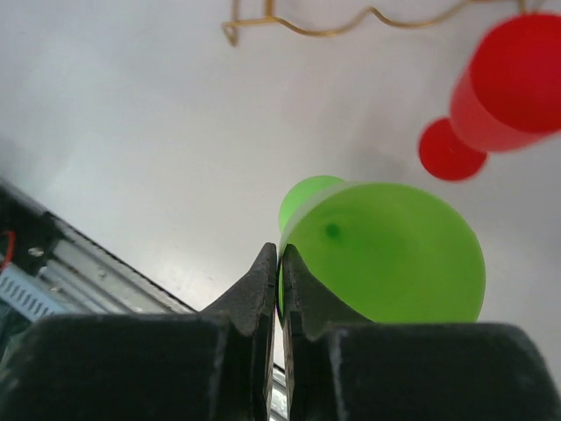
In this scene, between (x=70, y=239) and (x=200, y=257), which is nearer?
(x=200, y=257)

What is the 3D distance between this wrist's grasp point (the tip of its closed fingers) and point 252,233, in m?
0.26

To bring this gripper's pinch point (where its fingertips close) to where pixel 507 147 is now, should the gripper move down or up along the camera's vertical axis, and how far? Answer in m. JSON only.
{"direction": "up", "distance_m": 0.062}

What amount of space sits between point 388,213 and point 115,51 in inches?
18.31

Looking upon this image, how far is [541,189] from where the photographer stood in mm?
362

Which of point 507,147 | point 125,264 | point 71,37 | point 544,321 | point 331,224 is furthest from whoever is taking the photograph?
point 71,37

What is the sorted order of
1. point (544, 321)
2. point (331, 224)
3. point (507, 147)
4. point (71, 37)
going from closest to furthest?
point (331, 224) → point (507, 147) → point (544, 321) → point (71, 37)

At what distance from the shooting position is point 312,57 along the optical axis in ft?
1.38

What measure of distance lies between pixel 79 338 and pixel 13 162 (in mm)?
577

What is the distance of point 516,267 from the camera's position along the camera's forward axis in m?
0.36

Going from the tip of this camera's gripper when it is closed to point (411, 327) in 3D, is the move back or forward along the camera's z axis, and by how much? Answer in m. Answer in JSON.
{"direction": "back", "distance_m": 0.116}

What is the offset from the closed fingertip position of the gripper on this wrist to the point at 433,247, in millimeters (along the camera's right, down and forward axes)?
(75, 1, 17)

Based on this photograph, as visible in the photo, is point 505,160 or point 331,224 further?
point 505,160

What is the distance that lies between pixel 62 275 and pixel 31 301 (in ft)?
0.18

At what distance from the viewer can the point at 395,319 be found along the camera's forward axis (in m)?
0.17

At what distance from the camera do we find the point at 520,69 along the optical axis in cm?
22.6

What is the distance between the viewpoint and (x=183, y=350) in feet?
0.10

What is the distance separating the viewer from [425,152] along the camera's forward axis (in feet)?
1.26

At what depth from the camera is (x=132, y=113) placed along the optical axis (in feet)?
1.49

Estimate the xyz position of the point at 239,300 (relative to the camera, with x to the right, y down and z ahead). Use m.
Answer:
(-0.011, 0.022, 0.085)

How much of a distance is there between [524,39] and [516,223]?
0.20m

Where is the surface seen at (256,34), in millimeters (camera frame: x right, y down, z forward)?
(-34, -224, 435)

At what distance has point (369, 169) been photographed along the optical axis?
15.52 inches

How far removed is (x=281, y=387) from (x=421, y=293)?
0.10 m

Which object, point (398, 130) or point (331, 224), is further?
point (398, 130)

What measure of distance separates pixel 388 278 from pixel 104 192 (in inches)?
15.73

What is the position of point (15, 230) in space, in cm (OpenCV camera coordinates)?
(-36.0, 2.7, 45.5)
